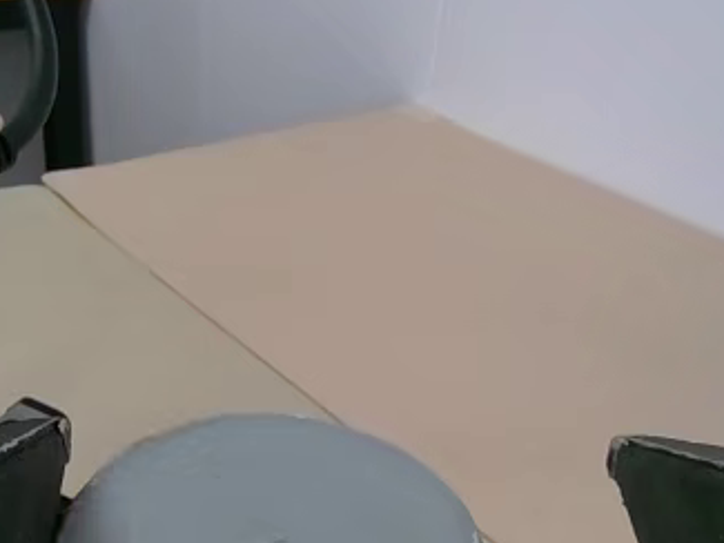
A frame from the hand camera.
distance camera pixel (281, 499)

3.7 inches

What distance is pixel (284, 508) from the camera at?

3.7 inches

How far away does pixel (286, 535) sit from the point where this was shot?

3.6 inches

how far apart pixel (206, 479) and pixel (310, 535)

0.5 inches

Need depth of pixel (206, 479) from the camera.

3.5 inches

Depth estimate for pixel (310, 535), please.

3.6 inches

